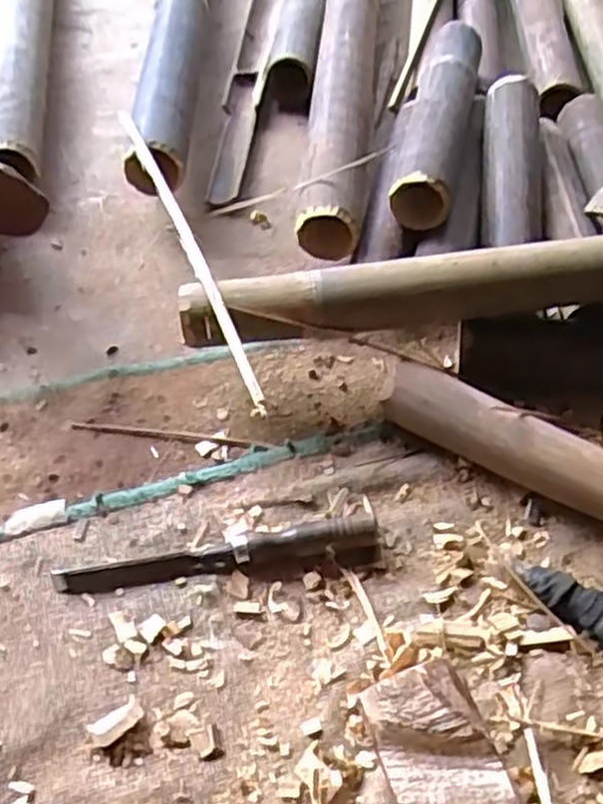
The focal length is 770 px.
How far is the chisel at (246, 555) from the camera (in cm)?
58.8
